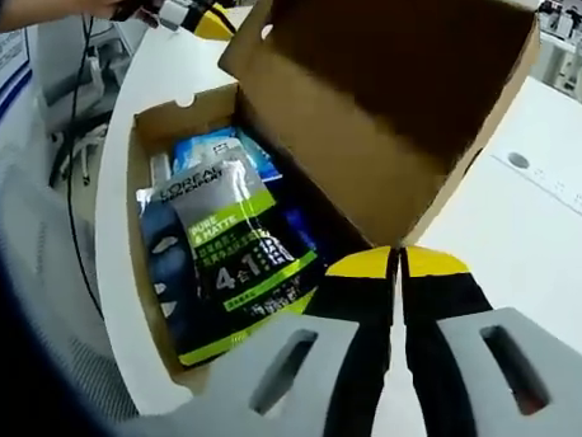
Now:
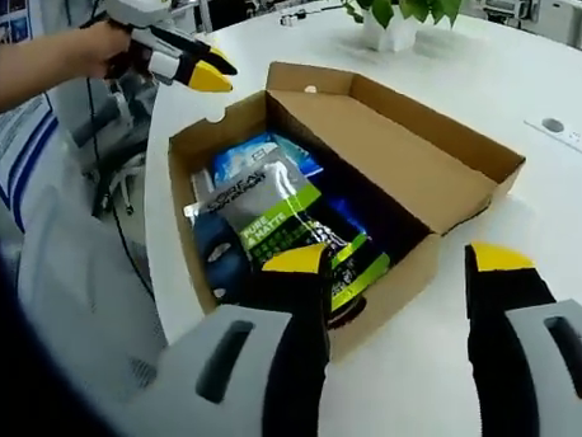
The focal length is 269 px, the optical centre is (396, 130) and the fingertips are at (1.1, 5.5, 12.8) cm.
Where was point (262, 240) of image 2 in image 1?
[209, 240]
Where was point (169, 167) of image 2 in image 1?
[129, 145]
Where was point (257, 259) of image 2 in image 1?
[201, 259]
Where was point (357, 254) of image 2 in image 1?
[304, 272]
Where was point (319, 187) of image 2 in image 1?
[274, 195]
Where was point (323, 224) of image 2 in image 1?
[273, 235]
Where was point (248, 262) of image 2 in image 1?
[192, 260]
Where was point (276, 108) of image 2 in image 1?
[244, 103]
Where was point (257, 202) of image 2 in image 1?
[210, 200]
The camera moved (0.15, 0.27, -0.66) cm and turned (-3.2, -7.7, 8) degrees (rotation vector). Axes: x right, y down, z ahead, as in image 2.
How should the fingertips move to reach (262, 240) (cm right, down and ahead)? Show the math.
In image 1: (209, 240)
Lens distortion: too large to triangulate
Depth by eye ≈ 16.8 cm
Right of the camera ≈ -9.8 cm
Down from the camera ≈ 8.1 cm
From the fingertips = (right, down, depth) - fingertips = (-9.8, 8.1, 16.8) - (1.1, 5.5, 12.8) = (-10.9, 2.6, 4.0) cm
Would the fingertips close on that exact spot? no
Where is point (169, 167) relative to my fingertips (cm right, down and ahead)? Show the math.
In image 1: (129, 145)
Lens distortion: too large to triangulate
Depth by eye ≈ 20.7 cm
Right of the camera ≈ -24.1 cm
Down from the camera ≈ 3.9 cm
From the fingertips = (right, down, depth) - fingertips = (-24.1, 3.9, 20.7) - (1.1, 5.5, 12.8) = (-25.2, -1.6, 7.9) cm
Would the fingertips close on that exact spot? no
